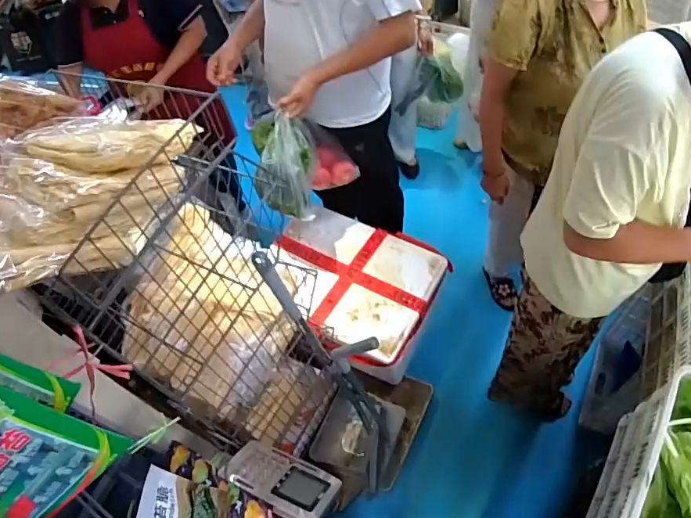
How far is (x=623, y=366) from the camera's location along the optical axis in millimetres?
1656

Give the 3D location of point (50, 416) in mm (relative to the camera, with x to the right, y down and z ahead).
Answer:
(-204, 102, 273)

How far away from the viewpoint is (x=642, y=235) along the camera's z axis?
28.09 inches

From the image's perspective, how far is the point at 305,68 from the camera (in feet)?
3.861

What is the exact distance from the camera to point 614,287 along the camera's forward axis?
91.7 centimetres

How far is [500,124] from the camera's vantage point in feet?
3.843

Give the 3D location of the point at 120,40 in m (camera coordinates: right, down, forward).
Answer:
(-0.697, -0.705, 1.282)

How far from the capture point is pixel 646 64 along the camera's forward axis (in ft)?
1.960

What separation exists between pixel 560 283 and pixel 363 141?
0.742 metres

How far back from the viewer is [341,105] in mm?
1256

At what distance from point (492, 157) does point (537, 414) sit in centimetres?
94.2

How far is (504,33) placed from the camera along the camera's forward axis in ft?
3.185

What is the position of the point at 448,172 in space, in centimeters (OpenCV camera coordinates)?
(52.8, -45.2, 242.1)

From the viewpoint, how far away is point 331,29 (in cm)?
111.4

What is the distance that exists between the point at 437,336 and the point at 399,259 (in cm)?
43.1

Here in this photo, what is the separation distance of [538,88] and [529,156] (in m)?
0.213
